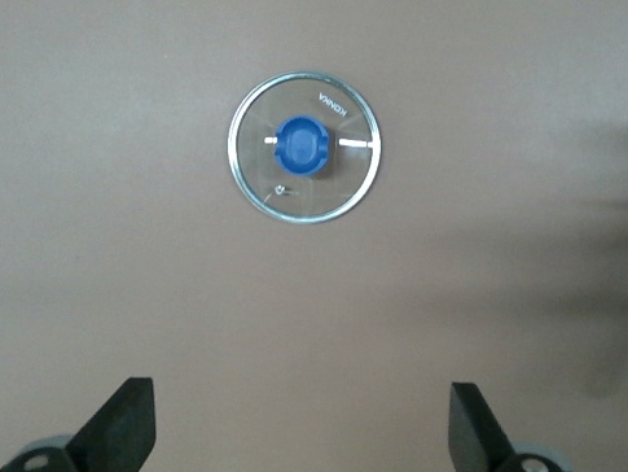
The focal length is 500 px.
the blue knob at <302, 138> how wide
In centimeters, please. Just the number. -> 5.4
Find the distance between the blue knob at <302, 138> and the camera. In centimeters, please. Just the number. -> 52.0
